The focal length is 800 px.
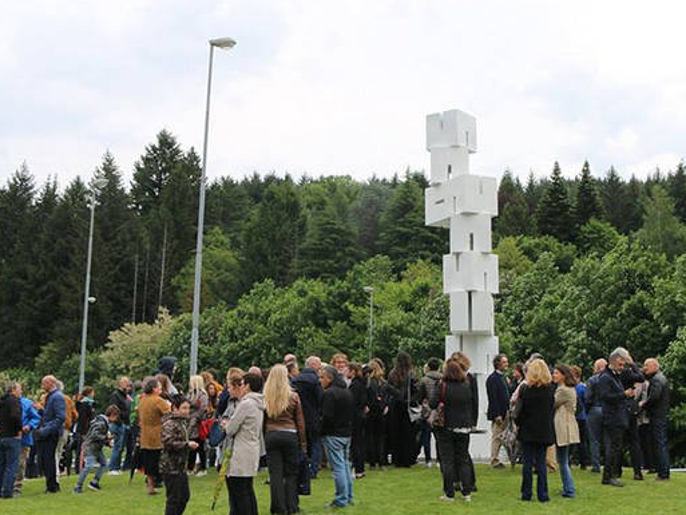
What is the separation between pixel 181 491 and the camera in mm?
8865

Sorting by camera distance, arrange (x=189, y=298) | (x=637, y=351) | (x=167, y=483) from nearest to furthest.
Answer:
(x=167, y=483), (x=637, y=351), (x=189, y=298)

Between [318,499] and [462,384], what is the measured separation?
8.44 ft

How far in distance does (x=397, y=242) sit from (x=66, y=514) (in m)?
61.0

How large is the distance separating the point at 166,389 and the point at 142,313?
6225 centimetres

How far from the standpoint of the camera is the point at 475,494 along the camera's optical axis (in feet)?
36.8

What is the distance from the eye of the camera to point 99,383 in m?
55.8

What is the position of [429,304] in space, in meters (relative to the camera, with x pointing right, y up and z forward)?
(4.88, -2.63, 44.76)

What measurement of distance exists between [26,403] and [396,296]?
41.4 m

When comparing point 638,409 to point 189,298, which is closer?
point 638,409

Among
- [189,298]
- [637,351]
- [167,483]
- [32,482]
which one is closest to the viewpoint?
[167,483]

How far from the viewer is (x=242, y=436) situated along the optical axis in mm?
8562

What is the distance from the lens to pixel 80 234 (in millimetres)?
72476

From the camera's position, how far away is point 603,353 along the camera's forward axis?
1415 inches

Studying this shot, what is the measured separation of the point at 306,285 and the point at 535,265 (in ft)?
55.8

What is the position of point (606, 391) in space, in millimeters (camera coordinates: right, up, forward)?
(3852, -1956, 11678)

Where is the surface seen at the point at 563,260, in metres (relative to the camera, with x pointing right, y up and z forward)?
(16.65, -0.20, 60.28)

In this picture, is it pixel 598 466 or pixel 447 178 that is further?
pixel 447 178

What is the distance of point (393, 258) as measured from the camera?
2743 inches

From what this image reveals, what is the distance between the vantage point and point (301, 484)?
11.2 metres

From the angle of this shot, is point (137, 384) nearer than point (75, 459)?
Yes

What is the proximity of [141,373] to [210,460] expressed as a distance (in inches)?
1689

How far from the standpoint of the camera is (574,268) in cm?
4261
